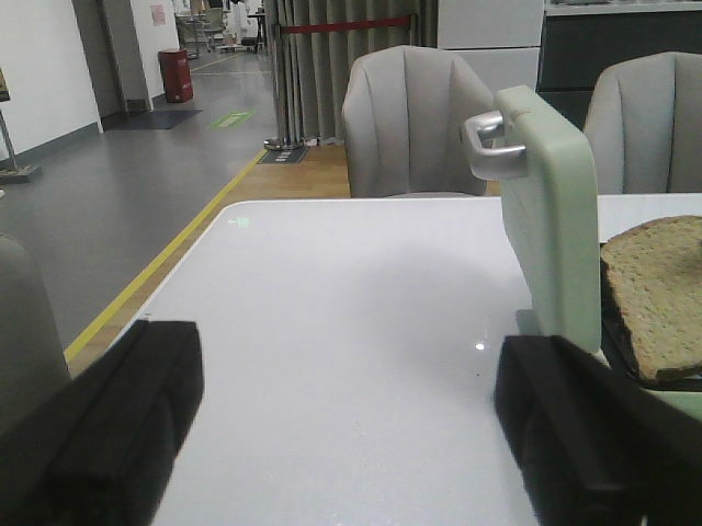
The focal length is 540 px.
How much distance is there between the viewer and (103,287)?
2.300 m

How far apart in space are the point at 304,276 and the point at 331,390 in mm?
227

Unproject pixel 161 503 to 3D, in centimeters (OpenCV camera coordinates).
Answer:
(-13.7, 19.1, 39.1)

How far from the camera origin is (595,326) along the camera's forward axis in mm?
369

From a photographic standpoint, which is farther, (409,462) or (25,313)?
(25,313)

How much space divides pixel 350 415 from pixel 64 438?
41.2 centimetres

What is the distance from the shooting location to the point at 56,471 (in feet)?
0.229

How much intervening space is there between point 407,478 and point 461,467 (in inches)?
1.67

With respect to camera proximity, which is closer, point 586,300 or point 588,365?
point 588,365

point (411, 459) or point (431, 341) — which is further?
point (431, 341)

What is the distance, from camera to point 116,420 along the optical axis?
7.9 centimetres

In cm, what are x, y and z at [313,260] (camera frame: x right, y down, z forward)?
(-5.3, 3.0, 73.9)

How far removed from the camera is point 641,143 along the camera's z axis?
1303mm

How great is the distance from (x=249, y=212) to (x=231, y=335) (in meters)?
0.366

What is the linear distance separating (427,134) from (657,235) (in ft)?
4.311

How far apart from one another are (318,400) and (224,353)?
12.6cm

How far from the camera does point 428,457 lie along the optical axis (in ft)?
1.379

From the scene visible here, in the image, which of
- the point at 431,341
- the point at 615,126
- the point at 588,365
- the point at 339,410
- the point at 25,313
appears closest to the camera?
the point at 588,365

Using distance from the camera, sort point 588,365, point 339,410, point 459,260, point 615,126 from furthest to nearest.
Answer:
1. point 615,126
2. point 459,260
3. point 339,410
4. point 588,365

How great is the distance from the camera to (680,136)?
4.263ft

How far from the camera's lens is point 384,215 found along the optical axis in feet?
2.856

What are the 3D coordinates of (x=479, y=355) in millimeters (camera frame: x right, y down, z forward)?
(126, 115, 532)

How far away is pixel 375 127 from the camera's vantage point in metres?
1.696
